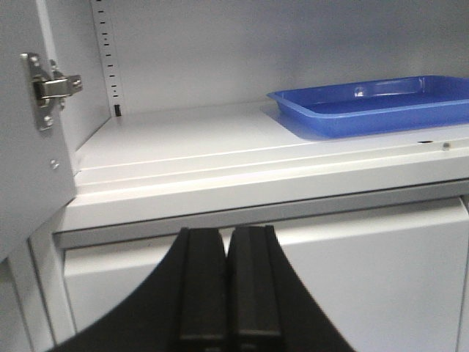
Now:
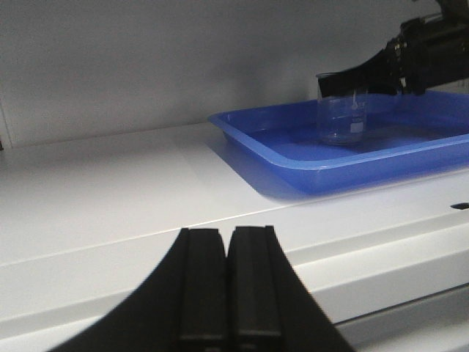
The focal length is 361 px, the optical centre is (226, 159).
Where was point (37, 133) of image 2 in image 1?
[144, 105]
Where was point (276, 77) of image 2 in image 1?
[325, 64]
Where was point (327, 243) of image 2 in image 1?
[332, 156]
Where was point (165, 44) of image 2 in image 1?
[238, 39]
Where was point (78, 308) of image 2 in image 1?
[198, 174]
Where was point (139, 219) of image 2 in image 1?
[223, 147]
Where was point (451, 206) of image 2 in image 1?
[418, 141]
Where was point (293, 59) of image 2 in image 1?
[340, 49]
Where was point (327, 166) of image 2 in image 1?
[341, 117]
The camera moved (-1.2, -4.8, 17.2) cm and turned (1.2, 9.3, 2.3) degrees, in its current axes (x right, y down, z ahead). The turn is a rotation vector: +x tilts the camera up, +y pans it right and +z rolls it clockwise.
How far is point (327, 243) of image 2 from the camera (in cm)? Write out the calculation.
In image 1: (332, 156)
Lens distortion: small
Without the rotation = (332, 156) rotated by (-1.2, -9.3, -2.3) degrees = (271, 161)
Shift in y = 161 - 243 = -82 px
Pixels from centre = 161 - 159 = 2 px
Depth = (focal length * move down - pixels from centre * move ahead) / shift = (361 * (-4.8) - 2 * 17.2) / (-82) = (-1732.8 - 34.4) / (-82) = -1767.2 / (-82) = 21.6 cm
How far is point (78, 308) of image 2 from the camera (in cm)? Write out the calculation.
In image 1: (198, 174)
Lens distortion: small
Without the rotation = (198, 174) rotated by (-1.2, -9.3, -2.3) degrees = (139, 184)
Shift in y = 184 - 308 = -124 px
Pixels from centre = 184 - 159 = 25 px
Depth = (focal length * move down - pixels from centre * move ahead) / shift = (361 * (-4.8) - 25 * 17.2) / (-124) = (-1732.8 - 430) / (-124) = -2162.8 / (-124) = 17.4 cm
